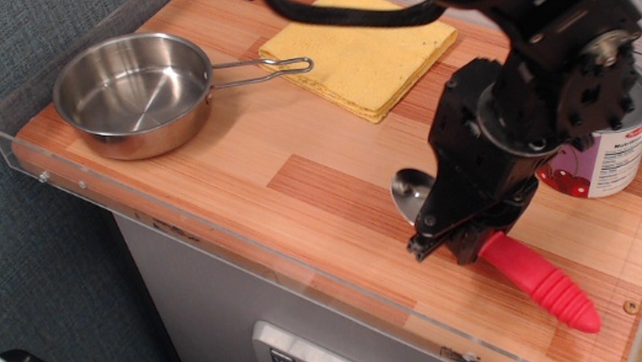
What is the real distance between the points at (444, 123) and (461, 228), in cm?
5.3
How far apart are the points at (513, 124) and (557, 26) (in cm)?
7.6
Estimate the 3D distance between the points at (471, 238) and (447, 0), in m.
0.17
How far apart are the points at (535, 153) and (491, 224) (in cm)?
6.3
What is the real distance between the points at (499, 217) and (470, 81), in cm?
9.9
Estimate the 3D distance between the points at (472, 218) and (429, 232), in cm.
3.2
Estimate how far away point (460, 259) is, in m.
0.38
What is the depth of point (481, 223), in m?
0.35
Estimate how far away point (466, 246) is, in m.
0.36
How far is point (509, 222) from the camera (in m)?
0.39
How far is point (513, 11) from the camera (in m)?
0.23
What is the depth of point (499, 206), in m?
0.39
